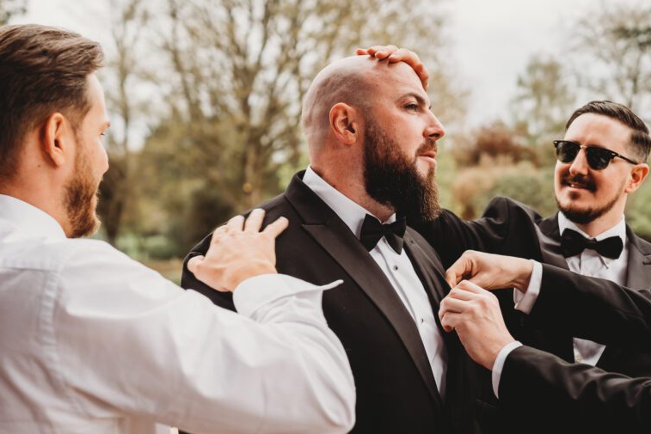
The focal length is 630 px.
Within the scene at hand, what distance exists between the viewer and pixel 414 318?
2.31 m

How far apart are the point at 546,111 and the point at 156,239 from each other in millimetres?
23378

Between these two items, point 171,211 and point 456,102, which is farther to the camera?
point 171,211

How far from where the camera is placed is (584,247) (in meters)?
3.53

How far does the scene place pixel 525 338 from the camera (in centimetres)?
298

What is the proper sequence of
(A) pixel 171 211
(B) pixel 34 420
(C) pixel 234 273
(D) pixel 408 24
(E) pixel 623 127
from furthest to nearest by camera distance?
(A) pixel 171 211, (D) pixel 408 24, (E) pixel 623 127, (C) pixel 234 273, (B) pixel 34 420

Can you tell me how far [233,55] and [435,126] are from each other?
14.8 m

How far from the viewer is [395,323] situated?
6.91 ft

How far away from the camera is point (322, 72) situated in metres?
2.58

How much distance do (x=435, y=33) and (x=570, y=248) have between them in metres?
14.5

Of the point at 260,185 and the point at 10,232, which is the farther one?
the point at 260,185

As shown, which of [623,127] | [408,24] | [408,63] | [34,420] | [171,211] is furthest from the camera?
[171,211]

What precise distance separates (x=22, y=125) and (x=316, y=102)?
49.3 inches

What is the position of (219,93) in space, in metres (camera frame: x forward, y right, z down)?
(16.79, -2.81, -3.30)

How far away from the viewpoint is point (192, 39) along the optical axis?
1632 centimetres

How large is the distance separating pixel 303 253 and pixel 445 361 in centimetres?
70

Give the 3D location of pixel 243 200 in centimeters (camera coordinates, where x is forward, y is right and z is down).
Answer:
(1734, -223, -45)

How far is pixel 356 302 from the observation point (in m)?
2.11

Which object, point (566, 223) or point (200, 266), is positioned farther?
point (566, 223)

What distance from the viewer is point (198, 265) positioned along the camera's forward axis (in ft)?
6.74

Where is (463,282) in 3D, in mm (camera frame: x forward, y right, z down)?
(2251, 496, 235)

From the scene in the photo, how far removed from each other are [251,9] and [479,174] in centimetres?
969

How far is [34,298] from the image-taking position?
1.36 metres
